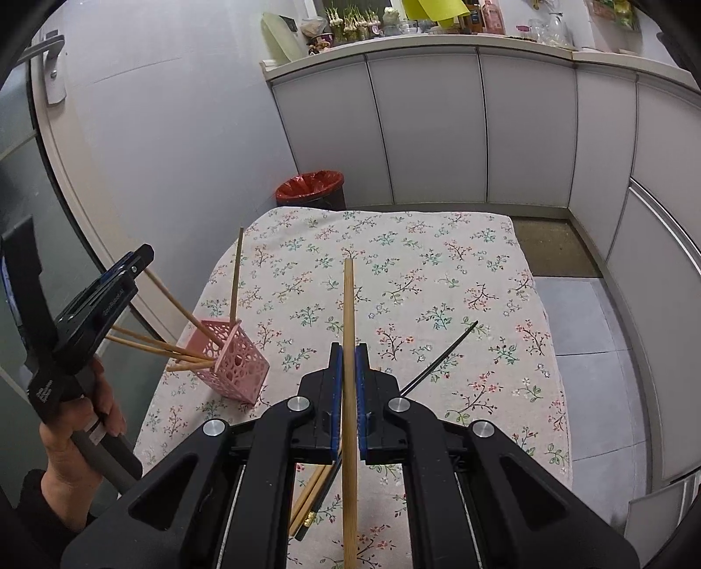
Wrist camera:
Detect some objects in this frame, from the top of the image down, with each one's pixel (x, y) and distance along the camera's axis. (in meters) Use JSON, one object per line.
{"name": "trash can", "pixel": [322, 189], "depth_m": 0.852}
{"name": "pink plastic basket", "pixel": [239, 371], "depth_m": 0.306}
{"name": "black chopstick", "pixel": [317, 504], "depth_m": 0.217}

